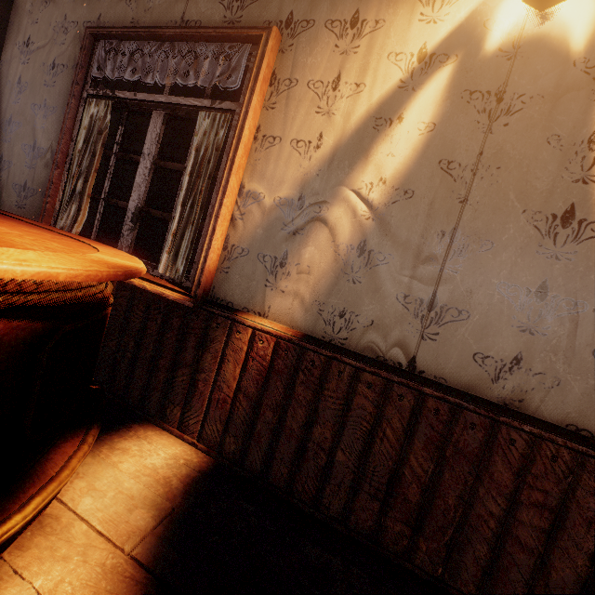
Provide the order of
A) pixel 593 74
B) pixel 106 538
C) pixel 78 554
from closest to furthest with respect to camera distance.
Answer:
pixel 78 554
pixel 106 538
pixel 593 74

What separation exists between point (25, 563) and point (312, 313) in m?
1.40

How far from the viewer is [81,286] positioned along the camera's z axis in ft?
3.70

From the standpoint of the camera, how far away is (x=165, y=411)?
6.10 feet

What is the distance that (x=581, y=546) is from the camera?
1180 mm

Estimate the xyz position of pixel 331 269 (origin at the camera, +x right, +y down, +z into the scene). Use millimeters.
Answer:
(181, -152, 1590)

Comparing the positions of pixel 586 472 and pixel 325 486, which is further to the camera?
pixel 325 486

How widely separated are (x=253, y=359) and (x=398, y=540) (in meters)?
1.11

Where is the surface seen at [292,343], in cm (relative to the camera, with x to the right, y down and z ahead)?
(-3, 25, 160)

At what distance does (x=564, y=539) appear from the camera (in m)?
1.20

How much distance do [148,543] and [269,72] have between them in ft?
7.77

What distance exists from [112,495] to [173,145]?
3.96 m

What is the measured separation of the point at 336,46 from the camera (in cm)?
163

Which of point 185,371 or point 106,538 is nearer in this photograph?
point 106,538

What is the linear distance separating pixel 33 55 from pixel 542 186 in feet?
12.5

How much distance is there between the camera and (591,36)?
1264 millimetres

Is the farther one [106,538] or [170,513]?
[170,513]

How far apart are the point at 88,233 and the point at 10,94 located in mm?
2065

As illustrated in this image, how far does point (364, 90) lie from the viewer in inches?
61.7

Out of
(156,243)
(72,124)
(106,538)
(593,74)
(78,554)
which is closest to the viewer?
(78,554)

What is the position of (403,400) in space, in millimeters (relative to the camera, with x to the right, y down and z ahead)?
(505, 488, 1412)

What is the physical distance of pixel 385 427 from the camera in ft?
4.71

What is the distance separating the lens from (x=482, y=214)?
4.50 feet
